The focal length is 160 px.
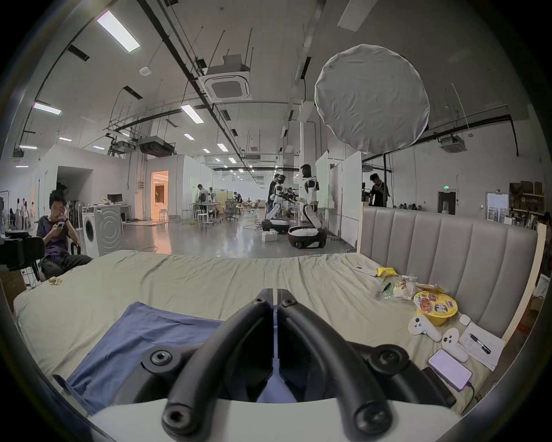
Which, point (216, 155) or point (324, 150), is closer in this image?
point (324, 150)

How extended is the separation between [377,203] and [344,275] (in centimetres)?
364.1

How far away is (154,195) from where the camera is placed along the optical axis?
614.1 centimetres

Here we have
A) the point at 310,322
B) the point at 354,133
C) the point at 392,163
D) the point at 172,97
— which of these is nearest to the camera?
the point at 310,322

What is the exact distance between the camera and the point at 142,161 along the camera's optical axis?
5470 mm

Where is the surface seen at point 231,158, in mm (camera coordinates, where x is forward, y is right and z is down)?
(7466, -2213, -3086)

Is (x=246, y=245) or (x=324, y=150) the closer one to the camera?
(x=246, y=245)

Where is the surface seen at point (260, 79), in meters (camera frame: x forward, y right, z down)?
(3.982, -0.510, -4.615)

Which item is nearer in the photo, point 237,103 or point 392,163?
point 237,103

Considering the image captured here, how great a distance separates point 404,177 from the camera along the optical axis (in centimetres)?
610.9

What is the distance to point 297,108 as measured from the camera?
5.616 meters

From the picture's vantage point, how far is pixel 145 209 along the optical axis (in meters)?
5.927

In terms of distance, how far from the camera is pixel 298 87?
383.6cm

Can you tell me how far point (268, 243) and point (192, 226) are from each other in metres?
3.250

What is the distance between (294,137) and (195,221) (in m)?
5.619

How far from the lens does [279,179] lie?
4119mm

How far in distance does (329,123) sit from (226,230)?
4101 mm

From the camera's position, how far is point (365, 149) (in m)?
1.071

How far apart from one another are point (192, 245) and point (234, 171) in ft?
16.512

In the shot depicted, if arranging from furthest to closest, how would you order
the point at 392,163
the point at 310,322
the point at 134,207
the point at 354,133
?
the point at 392,163, the point at 134,207, the point at 354,133, the point at 310,322

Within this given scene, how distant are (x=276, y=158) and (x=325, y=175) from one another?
4416mm

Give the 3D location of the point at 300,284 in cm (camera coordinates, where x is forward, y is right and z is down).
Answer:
(70.1, 10.8, 28.7)

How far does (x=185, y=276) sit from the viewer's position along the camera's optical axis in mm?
707
